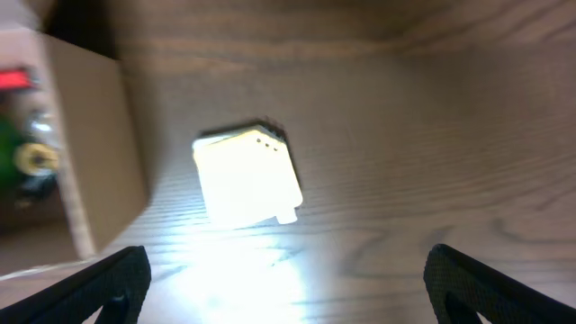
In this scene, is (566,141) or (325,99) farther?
(566,141)

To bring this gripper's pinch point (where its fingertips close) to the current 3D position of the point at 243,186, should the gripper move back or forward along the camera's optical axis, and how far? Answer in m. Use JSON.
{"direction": "forward", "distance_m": 0.167}

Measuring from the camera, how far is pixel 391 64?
27.7 centimetres

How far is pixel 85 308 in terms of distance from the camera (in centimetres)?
6.8

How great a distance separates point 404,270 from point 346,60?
22.8 centimetres

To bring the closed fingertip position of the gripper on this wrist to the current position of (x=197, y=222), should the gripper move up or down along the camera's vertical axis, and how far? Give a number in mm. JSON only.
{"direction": "down", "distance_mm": 25}

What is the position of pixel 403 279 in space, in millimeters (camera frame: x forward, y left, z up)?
(316, -129, -129)

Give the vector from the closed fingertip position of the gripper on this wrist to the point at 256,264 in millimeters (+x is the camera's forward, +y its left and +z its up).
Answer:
(200, 29, -70)

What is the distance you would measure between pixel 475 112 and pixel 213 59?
0.861 feet

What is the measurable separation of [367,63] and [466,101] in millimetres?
111

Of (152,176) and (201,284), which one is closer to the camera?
(152,176)

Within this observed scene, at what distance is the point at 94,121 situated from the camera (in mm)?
196

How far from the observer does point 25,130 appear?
0.251 m

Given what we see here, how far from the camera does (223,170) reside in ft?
0.846

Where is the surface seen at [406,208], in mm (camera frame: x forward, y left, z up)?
(303, -126, -50)

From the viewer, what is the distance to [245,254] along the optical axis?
29.2cm

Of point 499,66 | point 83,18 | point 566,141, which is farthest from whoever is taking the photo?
point 566,141

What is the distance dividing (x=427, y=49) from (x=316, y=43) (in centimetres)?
10.8

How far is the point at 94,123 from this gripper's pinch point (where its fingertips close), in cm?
17.3

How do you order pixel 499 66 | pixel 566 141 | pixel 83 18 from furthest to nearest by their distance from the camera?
pixel 566 141 → pixel 499 66 → pixel 83 18

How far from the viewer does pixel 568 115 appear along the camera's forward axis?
0.306 metres

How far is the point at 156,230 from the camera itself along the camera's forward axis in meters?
0.278

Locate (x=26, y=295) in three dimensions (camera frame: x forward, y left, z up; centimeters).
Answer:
(27.5, 24.6, -12.8)

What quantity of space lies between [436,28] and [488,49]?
0.059 m

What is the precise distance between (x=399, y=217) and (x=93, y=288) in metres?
0.288

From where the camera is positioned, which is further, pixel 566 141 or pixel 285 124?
pixel 566 141

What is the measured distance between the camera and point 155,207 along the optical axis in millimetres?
274
